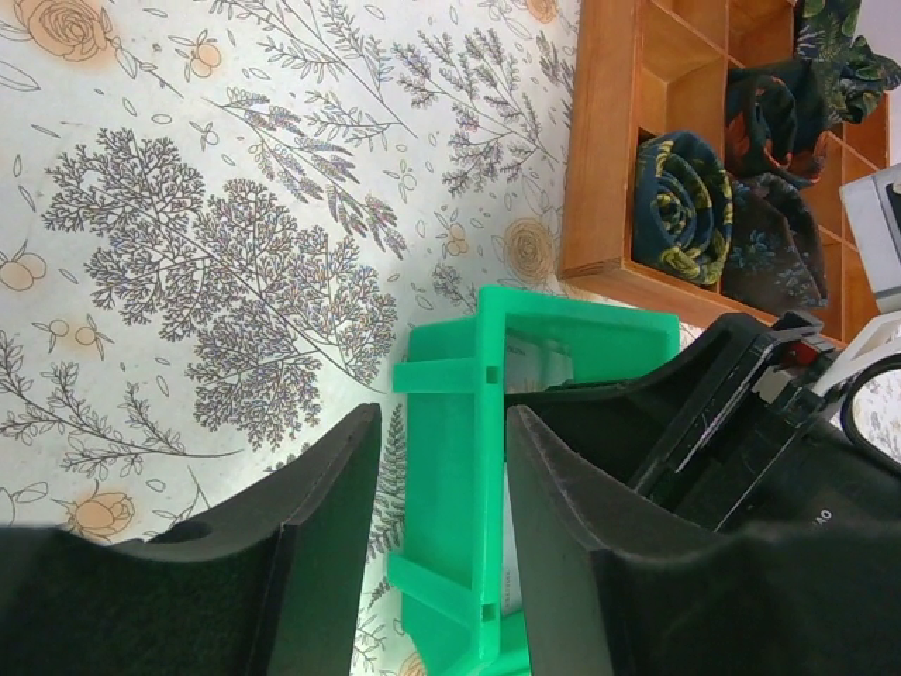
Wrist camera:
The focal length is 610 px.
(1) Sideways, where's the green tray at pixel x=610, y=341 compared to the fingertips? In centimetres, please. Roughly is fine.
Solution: Right 8 cm.
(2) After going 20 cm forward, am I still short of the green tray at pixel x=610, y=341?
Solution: No.
